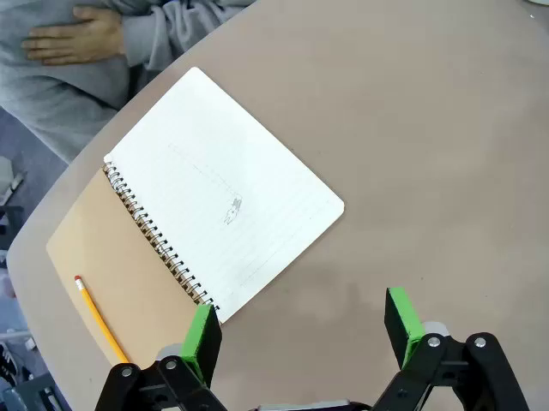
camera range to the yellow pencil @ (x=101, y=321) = 273 mm
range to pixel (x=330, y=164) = 252 mm
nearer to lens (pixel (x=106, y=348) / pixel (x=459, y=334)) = pixel (x=459, y=334)
